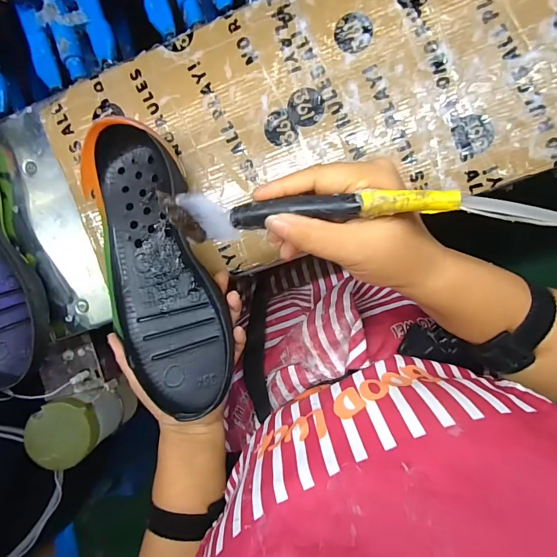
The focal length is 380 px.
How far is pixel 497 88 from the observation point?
331mm

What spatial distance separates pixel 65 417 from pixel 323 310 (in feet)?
0.999

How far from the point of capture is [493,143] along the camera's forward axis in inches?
13.23

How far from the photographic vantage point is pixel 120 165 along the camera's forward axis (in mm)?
360

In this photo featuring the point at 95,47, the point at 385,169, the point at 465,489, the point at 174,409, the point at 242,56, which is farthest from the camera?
the point at 95,47

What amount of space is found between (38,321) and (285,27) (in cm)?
36.9

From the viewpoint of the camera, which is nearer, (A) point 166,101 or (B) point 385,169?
(B) point 385,169

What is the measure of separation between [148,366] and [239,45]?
1.005 feet

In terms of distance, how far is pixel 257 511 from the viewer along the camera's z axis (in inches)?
8.32

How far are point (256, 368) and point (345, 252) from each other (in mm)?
220

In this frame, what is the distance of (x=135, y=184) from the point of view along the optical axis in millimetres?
359

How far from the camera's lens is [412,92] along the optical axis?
340 mm

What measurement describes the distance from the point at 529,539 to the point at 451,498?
0.099 ft

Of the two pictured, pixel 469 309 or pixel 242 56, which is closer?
pixel 469 309

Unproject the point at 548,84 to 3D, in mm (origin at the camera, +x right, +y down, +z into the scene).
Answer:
(230, -165, 324)

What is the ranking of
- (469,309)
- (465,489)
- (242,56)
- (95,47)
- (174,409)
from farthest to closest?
(95,47)
(242,56)
(174,409)
(469,309)
(465,489)

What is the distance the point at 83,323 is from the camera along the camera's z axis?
407mm

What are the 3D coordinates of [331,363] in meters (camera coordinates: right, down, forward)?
(0.051, 0.082, 0.368)

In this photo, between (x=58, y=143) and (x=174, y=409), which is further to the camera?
(x=58, y=143)

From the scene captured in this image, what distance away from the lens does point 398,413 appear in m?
0.215

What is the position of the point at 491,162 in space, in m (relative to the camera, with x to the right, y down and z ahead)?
(0.189, -0.103, 0.338)

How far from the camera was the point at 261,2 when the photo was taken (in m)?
0.349

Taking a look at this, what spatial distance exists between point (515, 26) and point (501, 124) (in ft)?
0.265
